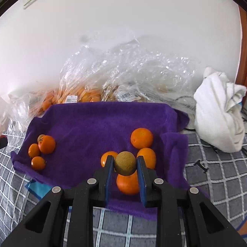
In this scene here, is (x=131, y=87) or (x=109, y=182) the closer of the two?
(x=109, y=182)

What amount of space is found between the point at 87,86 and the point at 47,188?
0.30m

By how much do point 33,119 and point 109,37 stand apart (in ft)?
1.06

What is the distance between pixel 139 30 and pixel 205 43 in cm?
22.4

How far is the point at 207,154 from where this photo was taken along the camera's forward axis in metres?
0.18

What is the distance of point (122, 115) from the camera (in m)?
0.27

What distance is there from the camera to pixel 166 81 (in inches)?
11.78

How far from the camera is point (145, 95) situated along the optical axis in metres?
0.28

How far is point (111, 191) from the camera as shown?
156mm

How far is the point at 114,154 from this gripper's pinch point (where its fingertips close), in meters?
0.05

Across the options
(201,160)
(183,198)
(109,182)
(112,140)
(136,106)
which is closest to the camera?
(183,198)

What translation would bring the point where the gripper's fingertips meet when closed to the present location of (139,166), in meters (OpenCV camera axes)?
(0.011, -0.004, -0.026)

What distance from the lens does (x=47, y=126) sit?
278 mm

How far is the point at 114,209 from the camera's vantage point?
12.8 cm

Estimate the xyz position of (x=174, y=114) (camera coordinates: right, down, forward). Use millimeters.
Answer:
(103, -20, 221)

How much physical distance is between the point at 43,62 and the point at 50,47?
2.80 inches

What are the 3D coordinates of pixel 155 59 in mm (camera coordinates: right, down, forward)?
(81, -167, 263)

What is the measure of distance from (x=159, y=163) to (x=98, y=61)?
0.32m

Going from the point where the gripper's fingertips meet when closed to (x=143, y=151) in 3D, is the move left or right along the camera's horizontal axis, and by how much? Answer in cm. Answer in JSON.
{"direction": "right", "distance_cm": 2.7}

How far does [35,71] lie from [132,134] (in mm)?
503

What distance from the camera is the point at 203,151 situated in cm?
17.8

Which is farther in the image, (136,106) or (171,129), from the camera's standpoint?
(136,106)

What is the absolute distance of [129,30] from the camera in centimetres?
27.1

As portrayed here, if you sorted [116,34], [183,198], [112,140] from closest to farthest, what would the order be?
[183,198], [112,140], [116,34]

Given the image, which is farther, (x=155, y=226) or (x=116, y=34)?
(x=116, y=34)

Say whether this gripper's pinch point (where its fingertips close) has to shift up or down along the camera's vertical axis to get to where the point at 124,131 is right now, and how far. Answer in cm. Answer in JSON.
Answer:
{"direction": "up", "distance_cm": 2.6}

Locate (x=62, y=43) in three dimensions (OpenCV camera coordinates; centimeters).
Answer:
(-21.4, -28.4, 30.0)
